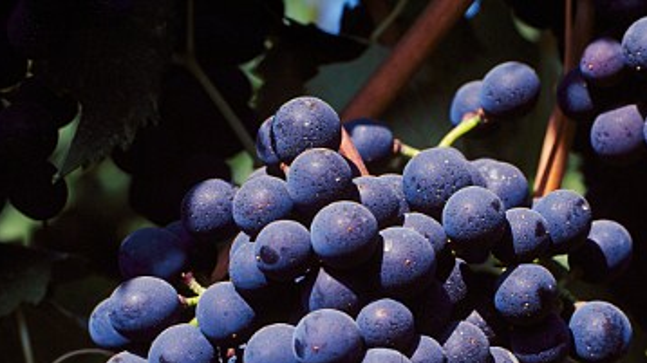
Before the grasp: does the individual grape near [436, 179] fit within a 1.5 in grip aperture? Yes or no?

Yes

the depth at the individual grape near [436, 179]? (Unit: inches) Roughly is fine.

16

